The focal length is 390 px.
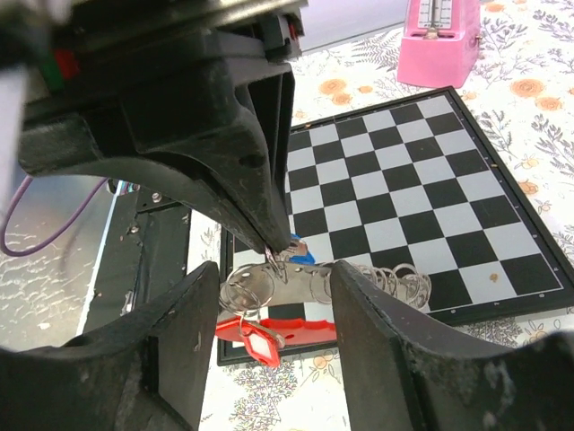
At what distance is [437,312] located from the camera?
0.332m

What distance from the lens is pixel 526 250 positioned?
1.139 ft

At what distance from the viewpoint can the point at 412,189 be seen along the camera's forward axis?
422 mm

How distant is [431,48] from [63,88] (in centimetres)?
53.7

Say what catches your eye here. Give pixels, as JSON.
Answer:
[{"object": "red key", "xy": [256, 337]}]

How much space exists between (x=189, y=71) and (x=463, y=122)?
46.2cm

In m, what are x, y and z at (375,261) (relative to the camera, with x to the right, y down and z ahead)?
(0.085, 0.045, 0.377)

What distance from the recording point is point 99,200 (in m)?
0.577

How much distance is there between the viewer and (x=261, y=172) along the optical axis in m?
0.121

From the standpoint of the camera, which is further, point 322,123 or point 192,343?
point 322,123

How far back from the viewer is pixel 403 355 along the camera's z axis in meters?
0.065

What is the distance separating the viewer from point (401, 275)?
0.361 meters

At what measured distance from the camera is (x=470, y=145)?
43.9cm

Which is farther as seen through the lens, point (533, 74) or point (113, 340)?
point (533, 74)

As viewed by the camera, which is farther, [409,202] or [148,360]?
[409,202]

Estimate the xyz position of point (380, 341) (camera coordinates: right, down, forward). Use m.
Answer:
(0.019, 0.025, 0.078)

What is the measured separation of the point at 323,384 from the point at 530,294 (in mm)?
189

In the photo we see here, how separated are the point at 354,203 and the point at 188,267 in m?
0.206
